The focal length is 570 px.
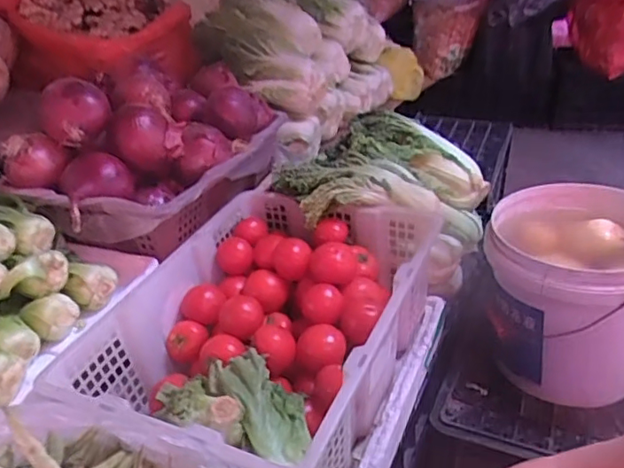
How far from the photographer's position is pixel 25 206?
0.875 metres

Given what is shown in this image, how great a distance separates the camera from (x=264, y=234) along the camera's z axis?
2.999 ft

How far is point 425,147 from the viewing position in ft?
3.340

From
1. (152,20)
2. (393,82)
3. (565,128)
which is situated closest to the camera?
(152,20)

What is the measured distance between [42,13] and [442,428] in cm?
118.1

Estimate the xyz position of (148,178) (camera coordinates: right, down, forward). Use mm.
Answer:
(-286, -97, 997)

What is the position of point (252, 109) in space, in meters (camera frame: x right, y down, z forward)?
(-0.107, -0.222, 1.016)

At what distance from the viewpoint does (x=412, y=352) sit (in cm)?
81.8

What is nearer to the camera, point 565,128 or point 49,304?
point 49,304

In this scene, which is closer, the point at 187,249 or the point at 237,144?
the point at 187,249

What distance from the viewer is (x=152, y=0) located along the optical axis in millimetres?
1391

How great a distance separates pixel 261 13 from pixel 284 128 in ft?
1.023

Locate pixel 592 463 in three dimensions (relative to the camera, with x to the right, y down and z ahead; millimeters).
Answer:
(174, 142, 353)

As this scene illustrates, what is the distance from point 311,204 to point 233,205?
148 mm

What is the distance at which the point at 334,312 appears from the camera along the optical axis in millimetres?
779

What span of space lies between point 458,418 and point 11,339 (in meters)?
0.631

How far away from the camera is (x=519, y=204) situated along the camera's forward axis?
94.3 centimetres

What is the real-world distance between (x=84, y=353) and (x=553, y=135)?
2.386 meters

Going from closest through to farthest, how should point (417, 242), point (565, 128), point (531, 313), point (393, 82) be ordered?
point (531, 313) < point (417, 242) < point (393, 82) < point (565, 128)

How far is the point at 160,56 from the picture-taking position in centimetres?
139.8

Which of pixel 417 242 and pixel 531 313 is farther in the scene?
pixel 417 242

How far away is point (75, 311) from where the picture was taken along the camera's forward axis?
30.22 inches
